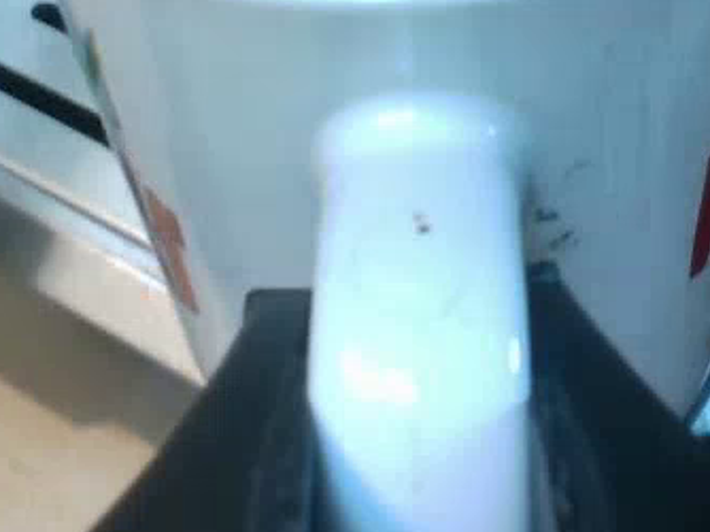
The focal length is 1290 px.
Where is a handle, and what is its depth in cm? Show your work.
Location: (417, 347)
Edge pixels: (311, 333), (528, 333)
Span in the image = 528 − 311 = 217 px
Real span ≈ 1.6 cm
Distance from the camera = focal length × real span / span in the image = 1290 × 1.6 / 217 = 9.5 cm
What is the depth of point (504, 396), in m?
0.09
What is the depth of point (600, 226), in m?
0.13
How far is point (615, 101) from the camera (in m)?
0.12
